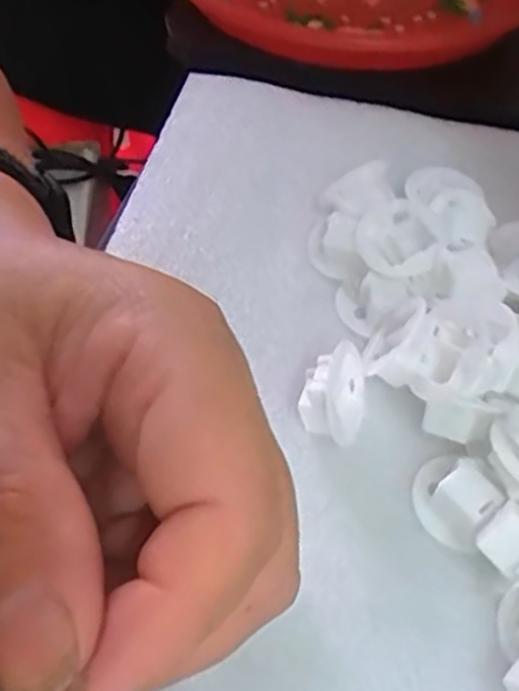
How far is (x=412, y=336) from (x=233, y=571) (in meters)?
0.152

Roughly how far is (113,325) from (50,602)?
0.048 metres

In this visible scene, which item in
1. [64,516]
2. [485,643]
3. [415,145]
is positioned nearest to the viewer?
[64,516]

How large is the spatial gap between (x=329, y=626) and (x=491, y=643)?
0.046 meters

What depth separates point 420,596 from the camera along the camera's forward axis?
0.223 meters

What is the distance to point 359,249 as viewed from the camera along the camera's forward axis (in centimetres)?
28.6

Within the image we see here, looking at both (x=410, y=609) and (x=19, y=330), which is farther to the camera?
(x=410, y=609)

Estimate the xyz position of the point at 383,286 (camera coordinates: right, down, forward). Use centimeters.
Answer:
(4.6, -2.2, 27.9)

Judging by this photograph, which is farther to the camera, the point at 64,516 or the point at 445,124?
the point at 445,124

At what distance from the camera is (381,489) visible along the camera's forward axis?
244mm

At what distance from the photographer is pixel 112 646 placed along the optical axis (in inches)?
4.52

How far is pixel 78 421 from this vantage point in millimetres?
137

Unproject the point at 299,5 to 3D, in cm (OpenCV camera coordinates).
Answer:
(2.4, -20.4, 45.4)

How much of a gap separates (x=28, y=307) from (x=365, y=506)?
0.453ft

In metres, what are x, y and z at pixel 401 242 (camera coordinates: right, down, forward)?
(0.054, -0.039, 0.286)

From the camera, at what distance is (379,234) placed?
0.289 m

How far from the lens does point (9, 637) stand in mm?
112

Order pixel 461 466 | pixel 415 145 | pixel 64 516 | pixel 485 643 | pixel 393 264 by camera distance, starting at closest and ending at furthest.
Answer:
pixel 64 516 < pixel 485 643 < pixel 461 466 < pixel 393 264 < pixel 415 145

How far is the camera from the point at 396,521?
23.8cm

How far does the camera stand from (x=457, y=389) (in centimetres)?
23.7

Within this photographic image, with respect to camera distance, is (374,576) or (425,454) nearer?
(374,576)

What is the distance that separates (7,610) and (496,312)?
185 millimetres
